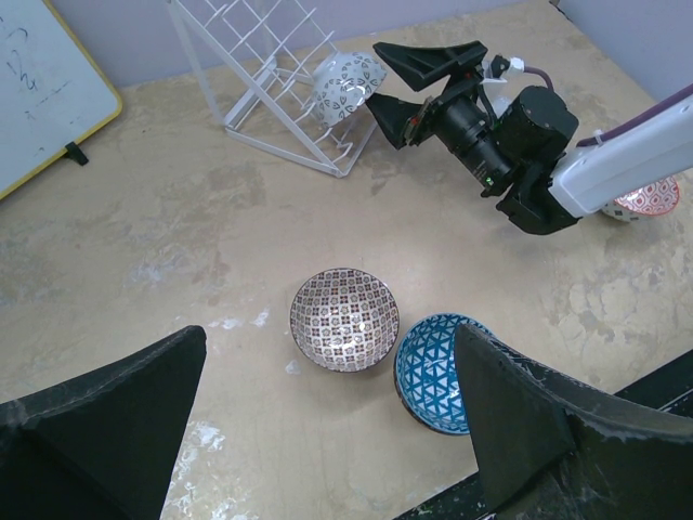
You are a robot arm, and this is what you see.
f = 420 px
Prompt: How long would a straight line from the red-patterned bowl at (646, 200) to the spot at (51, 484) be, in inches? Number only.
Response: 26.6

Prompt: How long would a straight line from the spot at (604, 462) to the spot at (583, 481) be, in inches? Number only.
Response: 0.3

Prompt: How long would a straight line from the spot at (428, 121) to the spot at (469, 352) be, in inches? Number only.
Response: 16.1

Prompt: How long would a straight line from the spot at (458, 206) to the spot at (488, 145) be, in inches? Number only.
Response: 5.5

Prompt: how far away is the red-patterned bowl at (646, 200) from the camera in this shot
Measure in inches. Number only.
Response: 22.1

